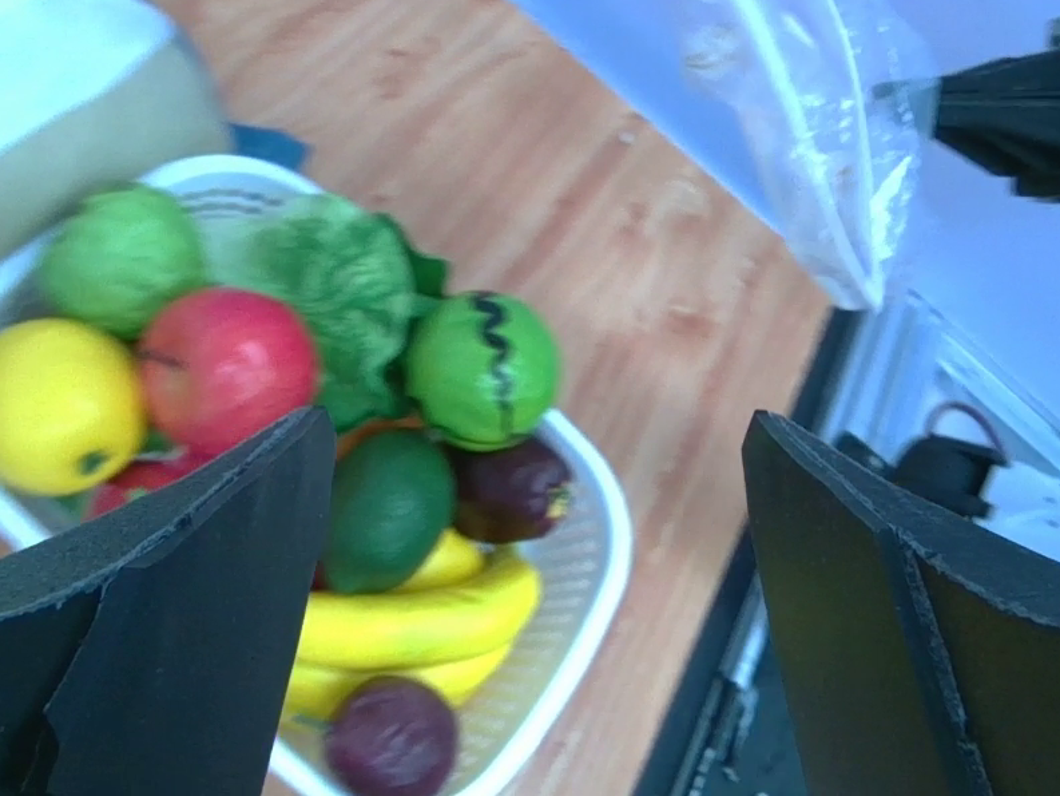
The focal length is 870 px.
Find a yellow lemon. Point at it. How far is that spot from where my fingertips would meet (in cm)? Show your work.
Where the fingertips would meet: pixel (537, 434), depth ≈ 14.9 cm
Yellow lemon: pixel (51, 423), depth ≈ 37.1 cm
Ahead = object depth - fingertip depth = 37.1 - 14.9 = 22.2 cm
Right of the fingertips ≈ -21.0 cm
Down from the fingertips ≈ 2.4 cm
Total distance = √(ahead² + right² + down²) = √(22.2² + (-21.0)² + 2.4²) = 30.7 cm
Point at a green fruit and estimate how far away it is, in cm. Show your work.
Position in the image: (484, 349)
Opposite edges: (431, 427), (535, 314)
Apparent span = √((535 - 431)² + (427 - 314)²) = 154 px
True span ≈ 7.8 cm
Depth = focal length · true span / apparent span = 870 · 7.8 / 154 = 44.1 cm
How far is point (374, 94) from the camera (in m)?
0.673
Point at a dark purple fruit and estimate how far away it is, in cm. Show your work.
Position in the image: (389, 744)
Opposite edges: (325, 735), (457, 735)
Apparent span = 457 - 325 = 132 px
True span ≈ 6.0 cm
Depth = focal length · true span / apparent span = 870 · 6.0 / 132 = 39.5 cm
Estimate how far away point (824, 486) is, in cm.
10.9
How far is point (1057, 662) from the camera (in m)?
0.060
